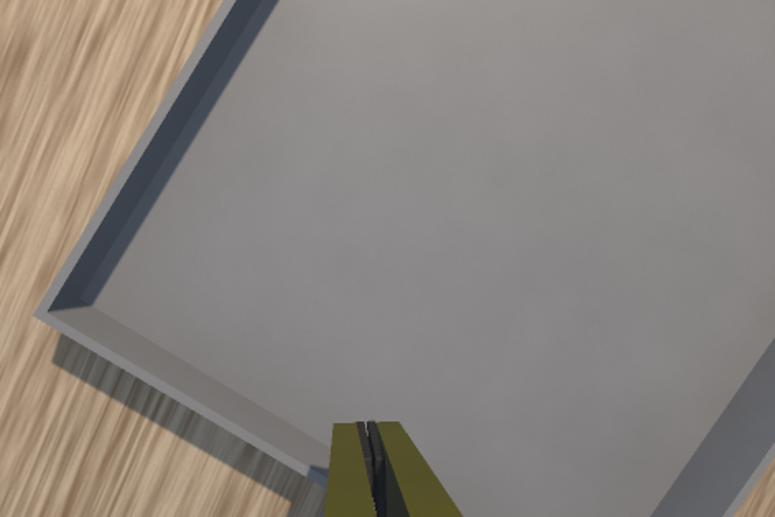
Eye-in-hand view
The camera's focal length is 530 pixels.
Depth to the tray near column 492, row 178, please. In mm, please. 198
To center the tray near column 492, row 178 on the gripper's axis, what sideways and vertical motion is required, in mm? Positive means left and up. (-51, 82)
